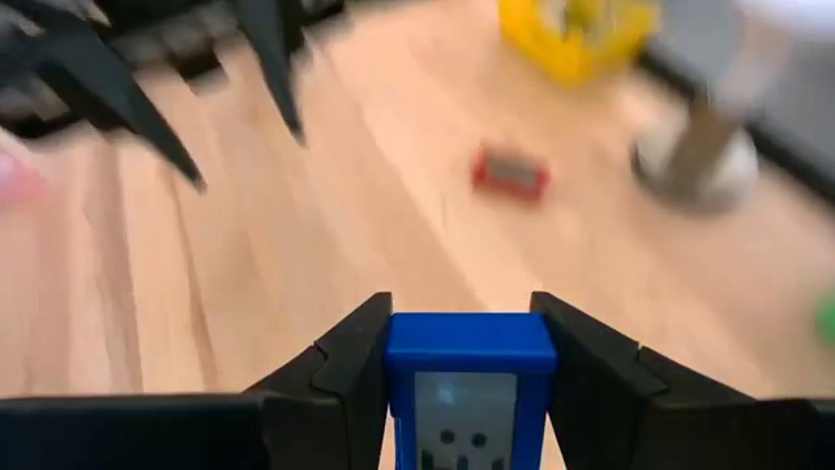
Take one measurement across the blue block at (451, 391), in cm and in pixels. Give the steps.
True size ≈ 3.2 cm
Opposite edges: (389, 391), (548, 391)
Size in pixels = 548 − 389 = 159 px
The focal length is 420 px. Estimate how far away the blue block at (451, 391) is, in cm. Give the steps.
Depth = focal length × true size / size in pixels = 420 × 3.2 / 159 = 8.5 cm
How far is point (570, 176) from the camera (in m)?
0.383
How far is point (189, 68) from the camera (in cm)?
22.5
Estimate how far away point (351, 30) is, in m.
0.530
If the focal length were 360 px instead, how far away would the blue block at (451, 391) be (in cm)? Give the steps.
Depth = focal length × true size / size in pixels = 360 × 3.2 / 159 = 7.2 cm
